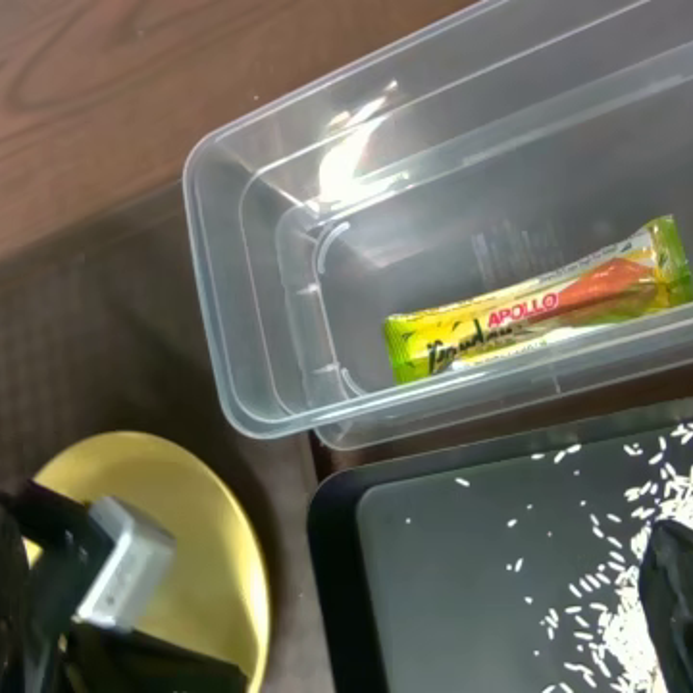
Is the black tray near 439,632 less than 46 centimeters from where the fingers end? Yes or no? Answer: Yes
